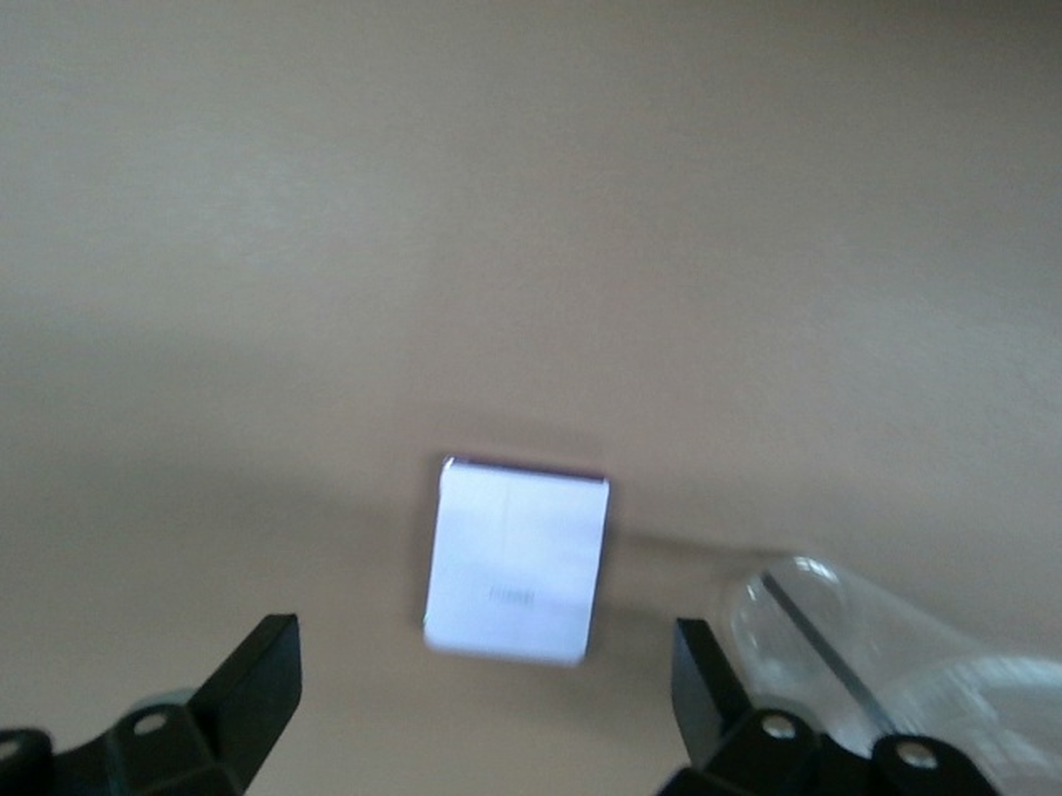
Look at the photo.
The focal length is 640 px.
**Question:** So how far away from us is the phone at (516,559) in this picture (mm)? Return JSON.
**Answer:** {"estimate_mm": 288}

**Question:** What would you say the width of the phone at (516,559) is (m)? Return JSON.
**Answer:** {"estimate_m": 0.075}

